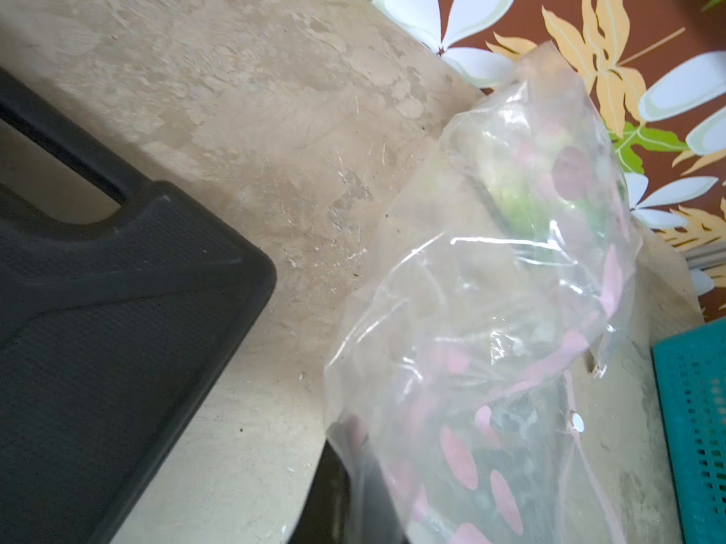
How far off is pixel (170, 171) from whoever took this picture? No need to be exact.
Somewhere near 0.19 m.
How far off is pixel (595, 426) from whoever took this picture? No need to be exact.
Somewhere near 0.34 m.
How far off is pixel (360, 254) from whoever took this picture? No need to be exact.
Somewhere near 0.25 m.
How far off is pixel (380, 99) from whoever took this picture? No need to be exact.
Somewhere near 0.32 m.
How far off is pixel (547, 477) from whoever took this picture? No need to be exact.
Somewhere near 0.29 m.
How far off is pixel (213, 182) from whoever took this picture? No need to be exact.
Somewhere near 0.21 m.
